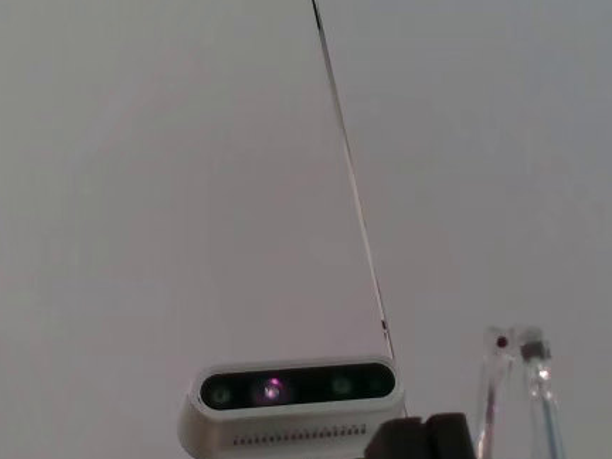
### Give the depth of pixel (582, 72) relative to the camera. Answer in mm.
roughly 715 mm

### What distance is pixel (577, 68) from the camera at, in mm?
roughly 716 mm

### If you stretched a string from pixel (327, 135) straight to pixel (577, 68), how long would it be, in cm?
roughly 21.6 cm

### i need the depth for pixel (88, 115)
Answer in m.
roughly 0.728 m

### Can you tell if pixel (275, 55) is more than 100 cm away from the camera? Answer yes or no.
no

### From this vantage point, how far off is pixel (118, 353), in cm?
roughly 70.1 cm

